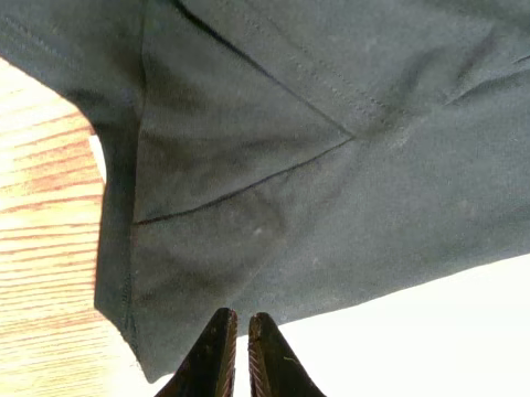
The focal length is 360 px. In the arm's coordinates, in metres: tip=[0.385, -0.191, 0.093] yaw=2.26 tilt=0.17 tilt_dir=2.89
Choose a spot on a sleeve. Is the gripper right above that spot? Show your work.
Sleeve: pixel (56, 44)
Where the gripper would land: (217, 198)
Offset right in the picture ≈ -0.068 m
Offset up in the picture ≈ 0.074 m
Picture right, in the arm's axes = (cos(yaw), sin(yaw)) = (cos(2.26), sin(2.26)) = (-0.636, 0.772)
Picture up, in the arm's axes = (-sin(yaw), cos(yaw)) = (-0.772, -0.636)
Move = offset right * picture right + offset up * picture up = -0.068 * (-0.636, 0.772) + 0.074 * (-0.772, -0.636) = (-0.014, -0.100) m
New position = tip + move = (0.385, -0.191) + (-0.014, -0.100) = (0.371, -0.291) m
Distance to move = sqrt((-0.014)^2 + (-0.100)^2) = 0.101 m
Lined up (within 0.02 m)? 0.101 >= 0.02, so no
